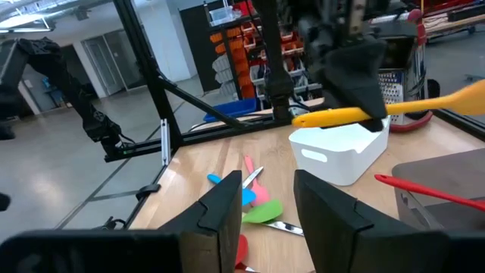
If you ran a tape measure from the lens to each object, which of the red utensil located at (396, 182) or the pink spatula located at (258, 201) would give the smaller reading?
The red utensil
Of the pink spatula located at (258, 201) and the red utensil located at (396, 182), how many sit further left in the photo than the red utensil located at (396, 182): one or none?
One
If a strip of tape covers one side edge of the picture far enough to hide the pink spatula located at (258, 201) but not the red utensil located at (396, 182), which edge is it on: left or right?
Left
If a point cloud filter discards everything nearer than a cutoff distance, which of the pink spatula located at (258, 201) or the red utensil located at (396, 182) could survive while the other is cut?
The pink spatula
